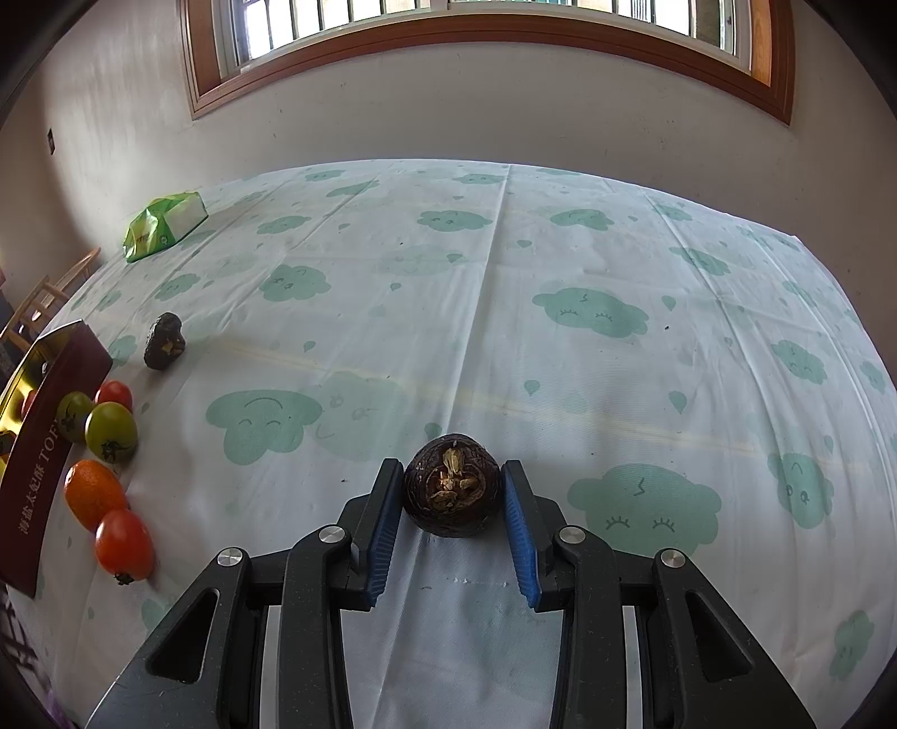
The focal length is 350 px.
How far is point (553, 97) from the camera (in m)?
0.476
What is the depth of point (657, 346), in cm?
17.2
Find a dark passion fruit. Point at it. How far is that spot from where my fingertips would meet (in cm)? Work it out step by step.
Where the fingertips would meet: at (452, 475), depth ≈ 12.9 cm
Dark passion fruit: at (453, 481), depth ≈ 10.6 cm
Forward = object depth - fingertip depth = 10.6 - 12.9 = -2.3 cm
Right of the fingertips ≈ 0.0 cm
Down from the fingertips ≈ -0.4 cm
Total distance = √(forward² + right² + down²) = √((-2.3)² + 0.0² + (-0.4)²) = 2.3 cm
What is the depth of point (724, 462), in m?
0.122
